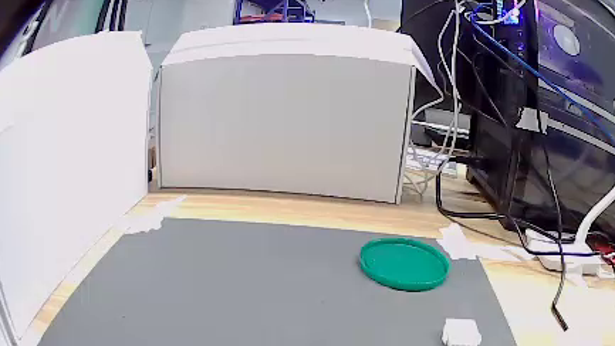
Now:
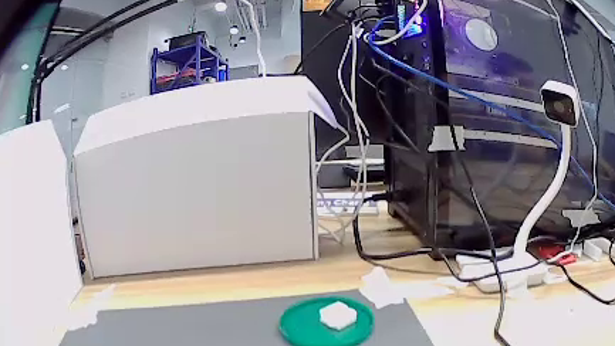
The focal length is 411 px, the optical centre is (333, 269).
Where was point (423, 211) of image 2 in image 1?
[502, 182]
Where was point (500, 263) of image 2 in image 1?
[563, 245]
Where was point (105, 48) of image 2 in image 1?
out of view
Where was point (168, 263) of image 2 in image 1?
[247, 182]
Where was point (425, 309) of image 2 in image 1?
[494, 270]
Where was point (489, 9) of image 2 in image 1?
[574, 21]
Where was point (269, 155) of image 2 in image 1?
[368, 98]
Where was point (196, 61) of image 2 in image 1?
[283, 8]
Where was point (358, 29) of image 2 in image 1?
[460, 6]
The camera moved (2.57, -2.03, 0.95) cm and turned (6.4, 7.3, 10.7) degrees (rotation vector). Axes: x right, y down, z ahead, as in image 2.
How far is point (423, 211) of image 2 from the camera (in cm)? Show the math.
Match in image 1: (502, 182)
Lens distortion: too large to triangulate
Estimated depth ≈ 52.0 cm
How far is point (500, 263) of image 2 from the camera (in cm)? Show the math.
Match in image 1: (563, 245)
Lens distortion: too large to triangulate
Estimated depth ≈ 44.7 cm
